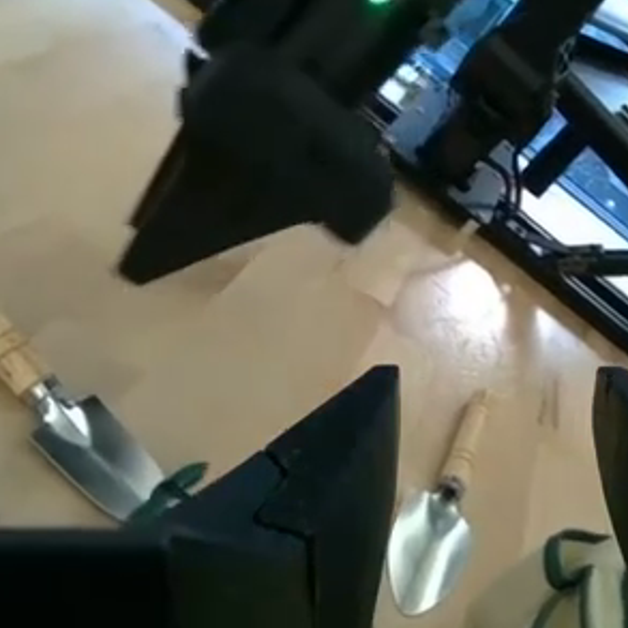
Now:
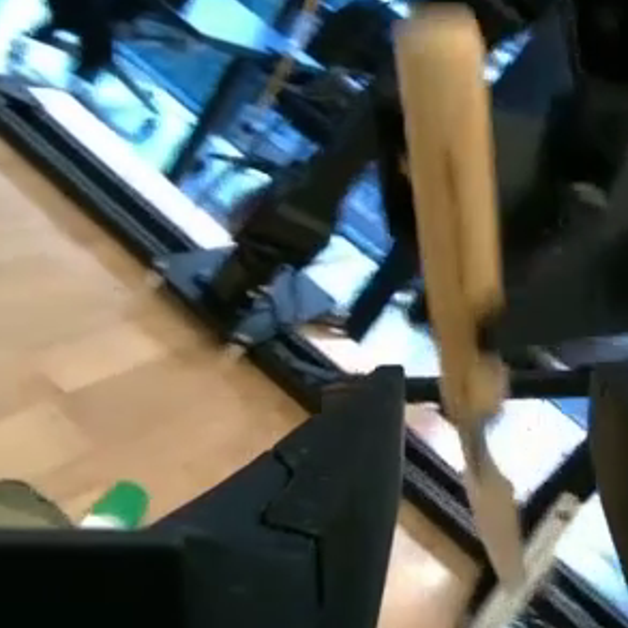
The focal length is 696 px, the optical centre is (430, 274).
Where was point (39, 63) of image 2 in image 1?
out of view
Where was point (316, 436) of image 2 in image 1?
on the gripper
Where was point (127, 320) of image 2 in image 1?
hidden
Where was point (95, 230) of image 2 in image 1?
hidden
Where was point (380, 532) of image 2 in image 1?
on the gripper
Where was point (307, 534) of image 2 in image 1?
on the gripper
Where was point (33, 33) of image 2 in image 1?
out of view
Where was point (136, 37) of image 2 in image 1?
out of view
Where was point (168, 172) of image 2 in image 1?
out of view
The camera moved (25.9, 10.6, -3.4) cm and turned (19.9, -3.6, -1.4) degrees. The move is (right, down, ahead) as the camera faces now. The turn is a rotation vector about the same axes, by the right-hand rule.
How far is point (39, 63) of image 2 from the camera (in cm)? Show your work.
Match in image 1: out of view, so can't triangulate
Depth by eye ≈ 310.5 cm
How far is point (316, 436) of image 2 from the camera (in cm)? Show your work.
Match in image 1: it moves with the camera, so can't triangulate
Depth by eye ≈ 7.8 cm
